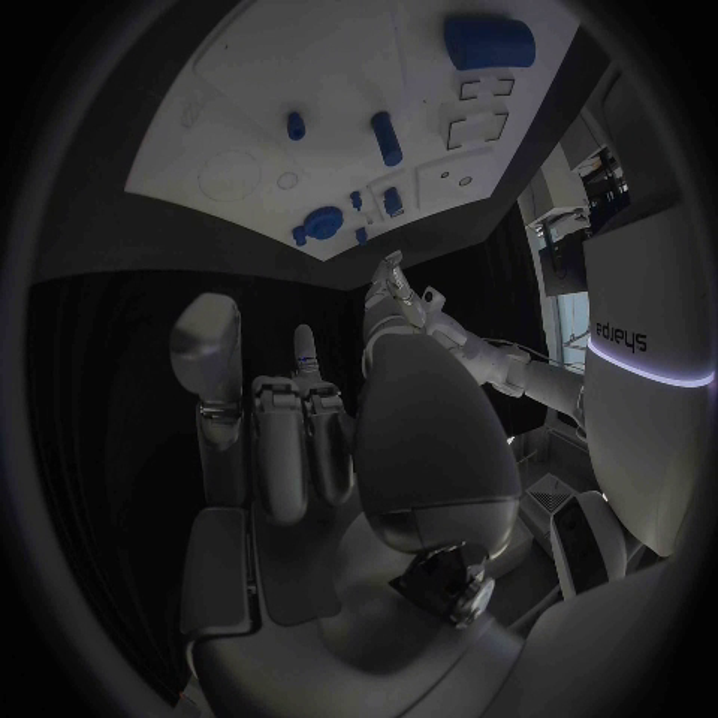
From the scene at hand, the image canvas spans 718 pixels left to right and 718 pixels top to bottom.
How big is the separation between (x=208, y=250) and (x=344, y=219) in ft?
0.71

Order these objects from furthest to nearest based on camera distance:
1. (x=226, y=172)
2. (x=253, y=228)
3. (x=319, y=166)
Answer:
(x=253, y=228) > (x=319, y=166) > (x=226, y=172)

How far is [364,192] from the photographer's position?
9.61 inches

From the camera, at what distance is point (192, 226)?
0.582 ft

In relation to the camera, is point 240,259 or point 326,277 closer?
point 240,259

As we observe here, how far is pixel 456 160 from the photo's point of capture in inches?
7.55

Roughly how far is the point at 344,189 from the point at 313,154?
0.292 feet

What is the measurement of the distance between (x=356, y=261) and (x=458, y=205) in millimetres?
277

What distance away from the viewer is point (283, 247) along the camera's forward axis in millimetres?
324

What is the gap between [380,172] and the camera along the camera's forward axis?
21.2 cm

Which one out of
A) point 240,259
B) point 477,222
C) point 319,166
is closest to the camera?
point 319,166

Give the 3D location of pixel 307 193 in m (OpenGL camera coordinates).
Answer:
(-0.057, 0.163, -0.214)

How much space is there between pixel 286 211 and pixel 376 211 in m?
0.15

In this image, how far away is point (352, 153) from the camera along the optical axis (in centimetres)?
15.8

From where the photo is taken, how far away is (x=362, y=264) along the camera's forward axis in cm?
55.6

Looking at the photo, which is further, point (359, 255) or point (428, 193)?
point (359, 255)

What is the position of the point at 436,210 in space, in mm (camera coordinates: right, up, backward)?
(159, 228, -328)

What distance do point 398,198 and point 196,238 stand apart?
274 millimetres

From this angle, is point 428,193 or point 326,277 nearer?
point 428,193

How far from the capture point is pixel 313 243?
34.3 cm

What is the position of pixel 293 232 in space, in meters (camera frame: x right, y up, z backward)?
(-0.091, 0.154, -0.277)

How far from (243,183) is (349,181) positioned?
127mm

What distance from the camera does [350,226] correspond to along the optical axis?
0.33 m
